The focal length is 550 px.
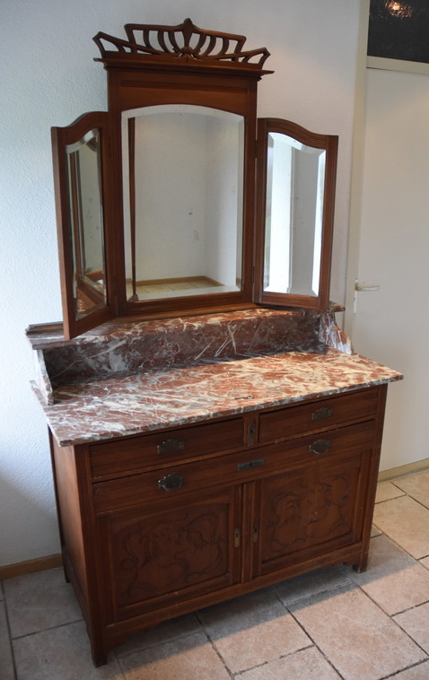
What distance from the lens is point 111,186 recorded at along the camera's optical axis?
1.90 m

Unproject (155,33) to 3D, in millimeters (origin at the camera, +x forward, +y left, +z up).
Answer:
(1942, 205, 1068)

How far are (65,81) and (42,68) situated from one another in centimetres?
8

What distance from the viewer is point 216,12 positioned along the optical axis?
2.03 m

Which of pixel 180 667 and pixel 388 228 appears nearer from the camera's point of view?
pixel 180 667

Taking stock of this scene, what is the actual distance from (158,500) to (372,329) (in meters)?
1.46

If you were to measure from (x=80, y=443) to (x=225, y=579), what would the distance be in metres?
0.81

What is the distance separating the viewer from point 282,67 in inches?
85.8

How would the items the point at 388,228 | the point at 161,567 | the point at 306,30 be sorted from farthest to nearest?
the point at 388,228
the point at 306,30
the point at 161,567

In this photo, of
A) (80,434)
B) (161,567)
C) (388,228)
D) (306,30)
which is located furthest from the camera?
(388,228)

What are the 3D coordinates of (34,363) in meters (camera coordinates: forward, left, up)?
(2.03, 0.66, -0.09)

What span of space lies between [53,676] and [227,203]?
172 centimetres

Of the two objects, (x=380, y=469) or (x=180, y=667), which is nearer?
(x=180, y=667)

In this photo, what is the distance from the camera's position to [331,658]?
6.02ft

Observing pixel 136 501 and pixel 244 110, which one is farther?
pixel 244 110

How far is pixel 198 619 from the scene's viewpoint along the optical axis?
2.00m

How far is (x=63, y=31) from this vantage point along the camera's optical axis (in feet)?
6.04

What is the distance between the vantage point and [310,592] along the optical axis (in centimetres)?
214

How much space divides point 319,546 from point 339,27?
207cm

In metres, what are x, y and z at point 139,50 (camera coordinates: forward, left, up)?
(1.85, 0.25, 0.96)

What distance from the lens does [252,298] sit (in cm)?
223

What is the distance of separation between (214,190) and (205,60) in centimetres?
43

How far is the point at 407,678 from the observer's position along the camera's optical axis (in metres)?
1.76
